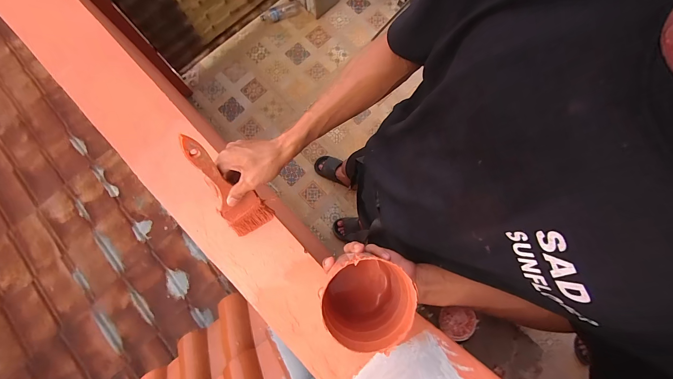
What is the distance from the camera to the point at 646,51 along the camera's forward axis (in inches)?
5.80

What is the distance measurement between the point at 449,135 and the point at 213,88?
1.622 m

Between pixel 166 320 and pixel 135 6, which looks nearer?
pixel 135 6

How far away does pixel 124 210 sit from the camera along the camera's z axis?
1.673 m

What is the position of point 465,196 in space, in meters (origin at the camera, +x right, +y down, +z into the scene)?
(0.131, 0.007, 0.288)

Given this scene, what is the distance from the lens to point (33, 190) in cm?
184.8

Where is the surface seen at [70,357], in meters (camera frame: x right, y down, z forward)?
(-1.396, 0.883, 1.486)

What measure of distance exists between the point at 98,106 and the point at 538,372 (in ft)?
6.261

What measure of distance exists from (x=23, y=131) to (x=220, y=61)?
153.3cm

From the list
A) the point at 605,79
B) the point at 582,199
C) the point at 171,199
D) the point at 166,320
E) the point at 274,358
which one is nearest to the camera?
the point at 605,79

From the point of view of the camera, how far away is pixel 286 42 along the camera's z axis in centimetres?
163.9

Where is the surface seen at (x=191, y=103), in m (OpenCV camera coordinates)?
(-0.771, -0.455, 1.502)

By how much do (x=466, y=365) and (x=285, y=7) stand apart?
1.908 m

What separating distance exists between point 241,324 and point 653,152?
1.138m

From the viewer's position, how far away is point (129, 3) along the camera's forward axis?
1.154 metres

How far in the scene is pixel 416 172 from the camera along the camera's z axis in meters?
0.372

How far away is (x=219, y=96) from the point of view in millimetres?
1612

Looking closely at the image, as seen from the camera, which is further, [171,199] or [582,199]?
[171,199]

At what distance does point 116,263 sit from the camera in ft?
5.438

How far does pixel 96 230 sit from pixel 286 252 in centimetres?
172.6

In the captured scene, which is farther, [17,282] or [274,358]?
[17,282]

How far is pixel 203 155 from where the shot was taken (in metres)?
0.369

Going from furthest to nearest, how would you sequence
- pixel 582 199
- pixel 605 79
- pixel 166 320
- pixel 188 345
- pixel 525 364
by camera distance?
1. pixel 166 320
2. pixel 525 364
3. pixel 188 345
4. pixel 582 199
5. pixel 605 79
